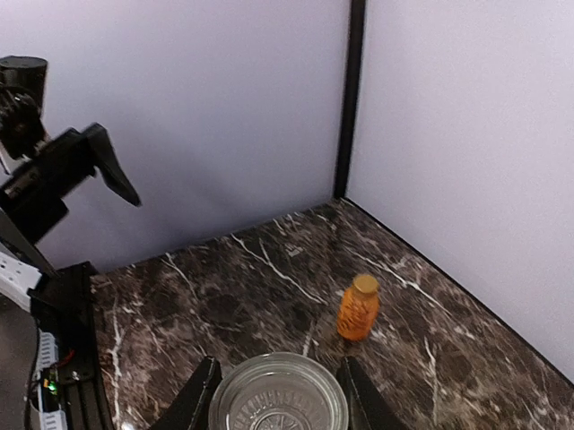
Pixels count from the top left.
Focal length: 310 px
Report the point-to-point distance between point 484,296 and point 229,110. I need it in cm.
It's about 69.5 centimetres.

how much farther is point 467,138 compared to point 522,142
I need it in cm.
It's 10.1 centimetres deeper.

Next: point 484,296 or point 350,158, which is closer to the camera?
Point 484,296 is closer.

Estimate depth: point 199,413. I need it in cm.
Looks like 6.6 centimetres.

Guess how far point 229,110 is from the lens. I need it in cm.
About 62.8 centimetres.

I want to know how far point 467,138 is from point 522,142. I need it in cm.
Best guess: 11.9 centimetres.

So how far away from us is point 96,239 in this picture? I need it in cm.
The depth is 60.8 centimetres.

